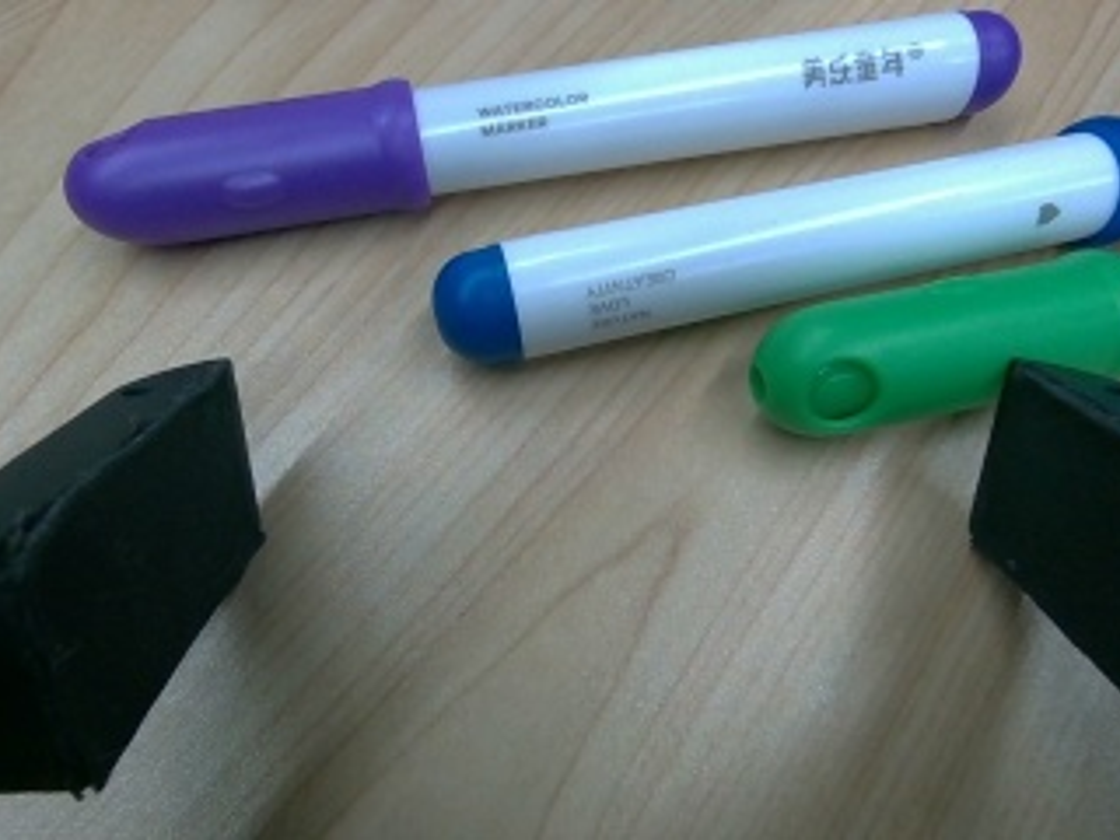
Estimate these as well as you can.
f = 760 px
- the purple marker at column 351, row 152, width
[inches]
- approximately 0.6in
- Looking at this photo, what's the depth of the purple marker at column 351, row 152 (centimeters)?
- approximately 10.1cm
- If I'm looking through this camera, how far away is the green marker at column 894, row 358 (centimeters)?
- approximately 8.9cm
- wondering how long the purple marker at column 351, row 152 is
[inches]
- approximately 5.3in
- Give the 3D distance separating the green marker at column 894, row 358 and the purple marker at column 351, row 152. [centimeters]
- approximately 7.4cm
